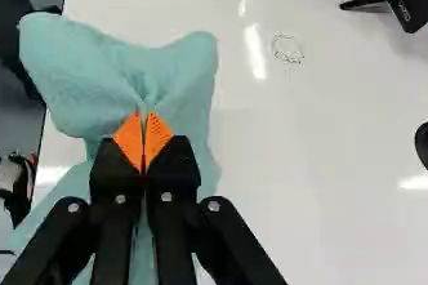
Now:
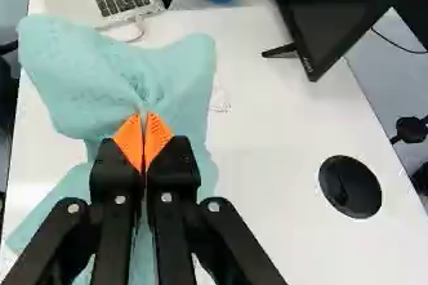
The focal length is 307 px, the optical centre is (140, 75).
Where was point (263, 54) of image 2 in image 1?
[342, 6]
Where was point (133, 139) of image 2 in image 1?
moved
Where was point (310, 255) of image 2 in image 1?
[406, 230]
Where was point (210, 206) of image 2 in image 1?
on the gripper
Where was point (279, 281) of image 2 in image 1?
on the gripper
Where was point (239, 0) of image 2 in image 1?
out of view
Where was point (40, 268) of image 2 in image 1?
on the gripper
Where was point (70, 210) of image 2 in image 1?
on the gripper
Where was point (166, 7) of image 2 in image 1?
out of view
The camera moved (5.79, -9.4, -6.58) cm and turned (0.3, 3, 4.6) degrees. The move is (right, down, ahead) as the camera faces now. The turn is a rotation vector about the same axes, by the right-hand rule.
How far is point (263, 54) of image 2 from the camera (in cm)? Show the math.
Match in image 1: (342, 6)
Lens distortion: small
Corrected for the turn = (342, 6) rotated by (-0.3, -3, -4.6) degrees = (314, -5)
Shift in y = -5 − 54 = -59 px
Pixels from centre = -5 − 75 = -80 px
Depth = (focal length × move down − pixels from centre × move ahead) / shift = (307 × (-9.4) − (-80) × (-6.58)) / (-59) = (-2885.8 − 526.4) / (-59) = -3412.2 / (-59) = 57.8 cm
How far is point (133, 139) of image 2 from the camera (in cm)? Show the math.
Match in image 1: it moved, so can't triangulate
Depth ≈ 15.8 cm
